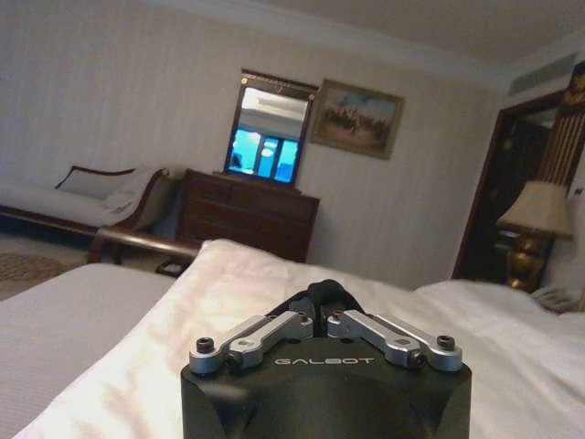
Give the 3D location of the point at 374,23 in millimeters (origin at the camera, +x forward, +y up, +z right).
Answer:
(3083, 1720, 696)

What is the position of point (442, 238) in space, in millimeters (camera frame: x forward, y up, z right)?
(3535, -146, 1469)

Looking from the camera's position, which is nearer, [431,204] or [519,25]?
[519,25]

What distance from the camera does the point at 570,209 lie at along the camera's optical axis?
2.299 m

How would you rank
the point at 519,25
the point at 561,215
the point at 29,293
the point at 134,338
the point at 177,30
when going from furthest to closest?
the point at 177,30 > the point at 519,25 > the point at 561,215 > the point at 29,293 > the point at 134,338

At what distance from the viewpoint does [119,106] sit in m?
3.268

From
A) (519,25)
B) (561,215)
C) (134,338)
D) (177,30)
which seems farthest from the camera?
(177,30)

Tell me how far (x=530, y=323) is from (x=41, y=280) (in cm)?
255.1

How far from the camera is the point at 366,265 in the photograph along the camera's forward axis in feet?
11.617

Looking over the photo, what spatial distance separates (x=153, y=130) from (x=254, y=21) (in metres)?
1.346

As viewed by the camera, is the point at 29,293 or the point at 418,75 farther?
the point at 418,75

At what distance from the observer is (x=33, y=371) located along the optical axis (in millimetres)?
762

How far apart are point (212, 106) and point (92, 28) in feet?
4.043

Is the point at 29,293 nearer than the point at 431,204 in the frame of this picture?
Yes

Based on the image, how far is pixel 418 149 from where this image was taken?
11.248ft

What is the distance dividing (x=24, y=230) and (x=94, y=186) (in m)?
0.656

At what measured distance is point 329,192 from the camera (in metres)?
3.446

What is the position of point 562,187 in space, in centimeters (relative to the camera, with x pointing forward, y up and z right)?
(219.2, 21.7, 165.1)

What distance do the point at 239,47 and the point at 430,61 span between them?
1774mm

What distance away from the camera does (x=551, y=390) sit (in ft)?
2.831

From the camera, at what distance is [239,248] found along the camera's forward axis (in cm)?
153.5

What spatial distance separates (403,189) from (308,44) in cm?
161.1

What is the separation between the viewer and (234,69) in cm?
327.0
